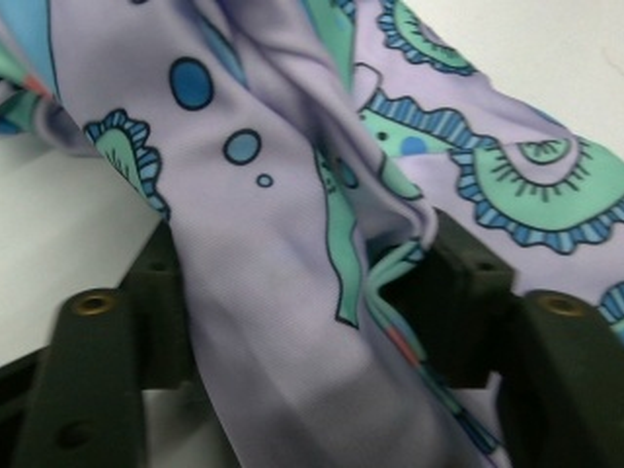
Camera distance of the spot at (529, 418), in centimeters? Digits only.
6.6
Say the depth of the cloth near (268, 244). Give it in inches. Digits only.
3.0
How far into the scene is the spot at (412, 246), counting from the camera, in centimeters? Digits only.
8.3
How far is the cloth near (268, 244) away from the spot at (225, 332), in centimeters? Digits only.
1.7
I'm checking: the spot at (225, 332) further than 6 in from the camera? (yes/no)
No.
